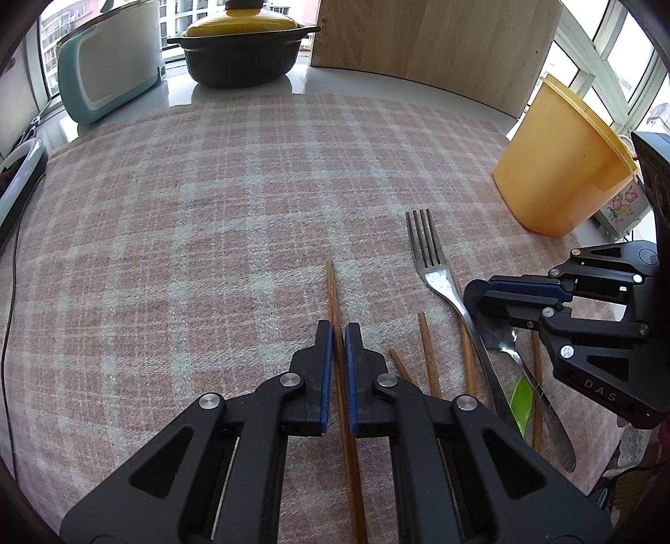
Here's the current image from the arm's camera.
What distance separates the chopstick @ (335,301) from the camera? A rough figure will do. Estimated at 14cm.
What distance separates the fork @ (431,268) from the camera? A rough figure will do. Estimated at 16cm.
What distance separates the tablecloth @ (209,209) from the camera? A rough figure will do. Estimated at 15cm.
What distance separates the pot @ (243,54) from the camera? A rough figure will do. Estimated at 20cm.
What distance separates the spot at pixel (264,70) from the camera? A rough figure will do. Estimated at 24cm.
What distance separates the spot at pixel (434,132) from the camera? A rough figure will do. Estimated at 26cm.
